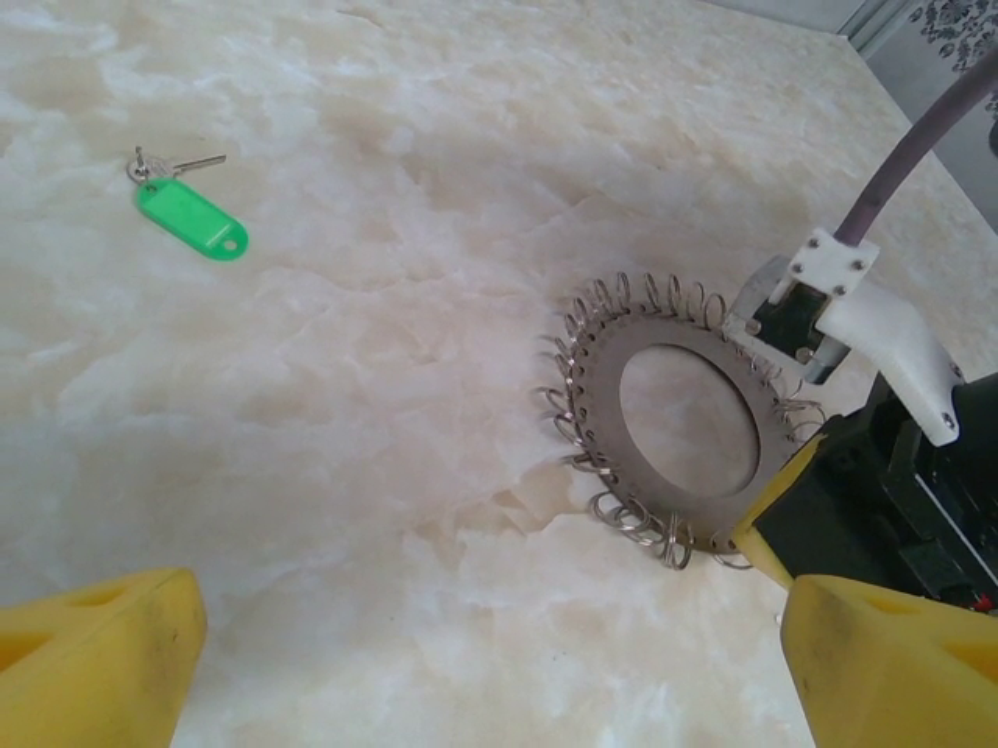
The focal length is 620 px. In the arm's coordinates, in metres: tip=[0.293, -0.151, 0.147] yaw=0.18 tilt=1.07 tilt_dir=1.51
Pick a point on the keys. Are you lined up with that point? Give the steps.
Keys: at (189, 215)
Spot straight below the gripper: (329, 686)
Error right in the picture ≈ -0.086 m
Error up in the picture ≈ 0.173 m
Picture right, in the arm's axes = (cos(yaw), sin(yaw)) = (cos(0.18), sin(0.18)) = (0.984, 0.179)
Picture up, in the arm's axes = (-sin(yaw), cos(yaw)) = (-0.179, 0.984)
Move = error right * picture right + error up * picture up = -0.086 * (0.984, 0.179) + 0.173 * (-0.179, 0.984) = (-0.116, 0.155) m
Goal = tip + move = (0.293, -0.151) + (-0.116, 0.155) = (0.177, 0.004) m
Length of the move = sqrt((-0.116)^2 + 0.155^2) = 0.194 m
Lined up (within 0.02 m)? 0.194 >= 0.02, so no
